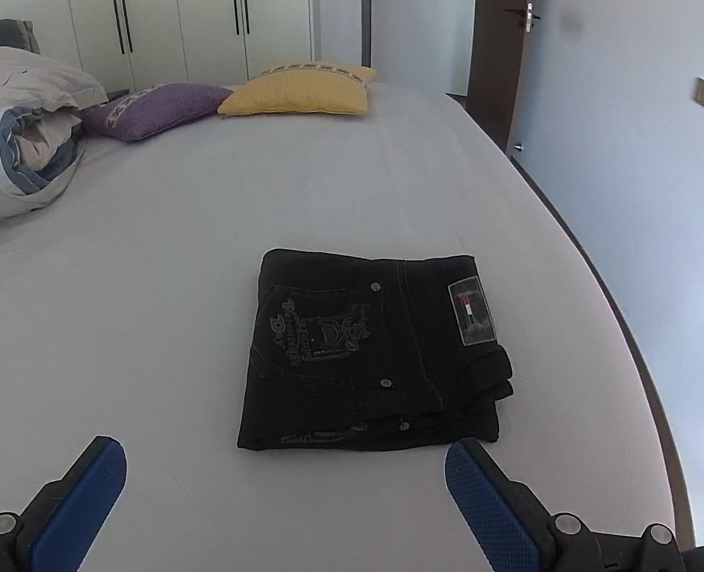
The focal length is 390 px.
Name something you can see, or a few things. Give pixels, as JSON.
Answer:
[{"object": "folded pants", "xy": [373, 358]}]

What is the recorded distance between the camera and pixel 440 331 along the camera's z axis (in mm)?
344

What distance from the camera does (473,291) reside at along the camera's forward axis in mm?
379

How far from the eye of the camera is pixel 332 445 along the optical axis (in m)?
0.284

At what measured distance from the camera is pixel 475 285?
0.385 m

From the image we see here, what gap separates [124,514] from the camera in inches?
8.87

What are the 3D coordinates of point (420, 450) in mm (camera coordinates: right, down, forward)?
(59, 130, 291)

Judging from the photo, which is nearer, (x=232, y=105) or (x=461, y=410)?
(x=461, y=410)

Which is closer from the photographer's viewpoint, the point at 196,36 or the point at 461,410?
the point at 461,410

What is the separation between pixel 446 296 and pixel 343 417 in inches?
6.56

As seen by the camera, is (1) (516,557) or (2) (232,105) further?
(2) (232,105)

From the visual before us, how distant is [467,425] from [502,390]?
41 mm

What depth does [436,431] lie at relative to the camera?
0.929 ft

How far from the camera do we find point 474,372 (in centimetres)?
30.0

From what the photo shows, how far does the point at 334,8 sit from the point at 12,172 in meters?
1.968

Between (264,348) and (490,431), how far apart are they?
205 mm

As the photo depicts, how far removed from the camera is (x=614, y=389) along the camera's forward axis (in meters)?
0.341

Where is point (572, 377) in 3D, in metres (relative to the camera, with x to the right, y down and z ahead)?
(0.237, 0.086, 0.356)
